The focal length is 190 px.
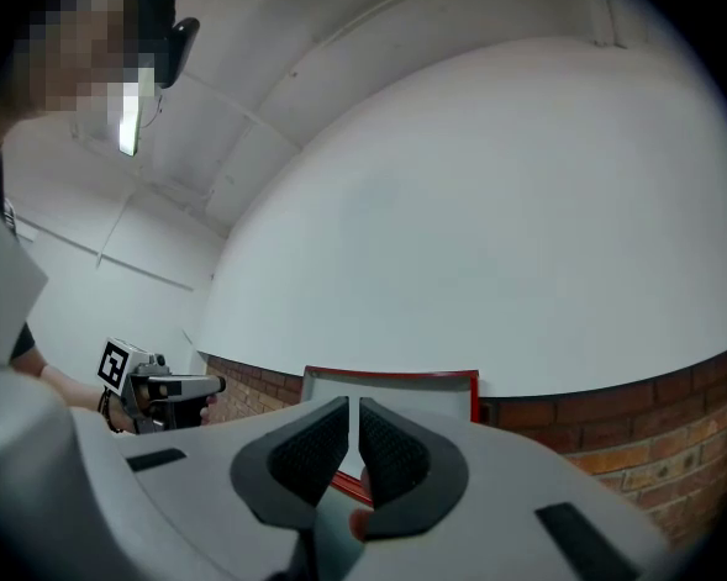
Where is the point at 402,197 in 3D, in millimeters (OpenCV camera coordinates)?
(101, -237, 448)

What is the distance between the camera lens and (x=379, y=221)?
1.540ft

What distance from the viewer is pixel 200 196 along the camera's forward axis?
5.751 ft

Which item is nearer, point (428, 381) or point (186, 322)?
point (428, 381)

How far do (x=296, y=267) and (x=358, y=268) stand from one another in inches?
11.82

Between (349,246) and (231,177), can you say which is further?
(231,177)

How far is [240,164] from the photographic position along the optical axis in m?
1.456

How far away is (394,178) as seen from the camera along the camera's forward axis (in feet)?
1.637

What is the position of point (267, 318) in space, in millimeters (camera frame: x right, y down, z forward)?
(-369, 107, 661)

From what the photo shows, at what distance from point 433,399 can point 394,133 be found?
0.844m

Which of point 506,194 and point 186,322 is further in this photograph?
point 186,322

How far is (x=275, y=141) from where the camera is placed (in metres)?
1.304

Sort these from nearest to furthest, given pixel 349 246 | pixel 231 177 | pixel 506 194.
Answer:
pixel 506 194, pixel 349 246, pixel 231 177

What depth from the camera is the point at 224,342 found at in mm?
937

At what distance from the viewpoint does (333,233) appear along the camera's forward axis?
574 millimetres

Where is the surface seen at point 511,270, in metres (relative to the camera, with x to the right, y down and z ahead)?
(0.233, -0.033, 0.251)

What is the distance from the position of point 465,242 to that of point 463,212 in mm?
71

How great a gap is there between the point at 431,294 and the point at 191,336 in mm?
2545

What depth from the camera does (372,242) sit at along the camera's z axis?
458 millimetres

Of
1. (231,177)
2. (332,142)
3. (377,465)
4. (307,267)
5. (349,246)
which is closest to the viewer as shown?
(377,465)

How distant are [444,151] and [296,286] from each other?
59.9 cm

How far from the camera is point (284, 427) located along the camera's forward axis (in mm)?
62

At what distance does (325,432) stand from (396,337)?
0.269m
